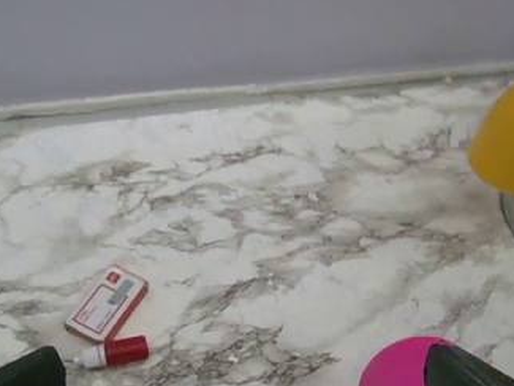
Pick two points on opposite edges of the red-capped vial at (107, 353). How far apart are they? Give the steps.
Real size ~ 5.9 cm
Edges: (74, 360), (148, 346)
Apparent size = sqrt((148 - 74)**2 + (360 - 346)**2) = 75 px
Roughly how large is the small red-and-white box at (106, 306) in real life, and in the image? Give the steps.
Real size ~ 6.8 cm
Edges: (84, 336), (131, 274)
Apparent size = sqrt((131 - 84)**2 + (336 - 274)**2) = 78 px
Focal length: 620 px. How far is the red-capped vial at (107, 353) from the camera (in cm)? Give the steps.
Distance = focal length * real size / apparent size = 620 * 5.9 / 75 = 48.8 cm
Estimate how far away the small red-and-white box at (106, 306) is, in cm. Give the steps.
Distance = focal length * real size / apparent size = 620 * 6.8 / 78 = 54.1 cm
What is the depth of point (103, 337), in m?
0.506
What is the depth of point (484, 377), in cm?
11.7
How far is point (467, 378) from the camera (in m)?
0.120
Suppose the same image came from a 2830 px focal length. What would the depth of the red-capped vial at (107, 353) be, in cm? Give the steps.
Distance = focal length * real size / apparent size = 2830 * 5.9 / 75 = 222.6 cm
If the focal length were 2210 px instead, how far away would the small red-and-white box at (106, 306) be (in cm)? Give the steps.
Distance = focal length * real size / apparent size = 2210 * 6.8 / 78 = 192.7 cm
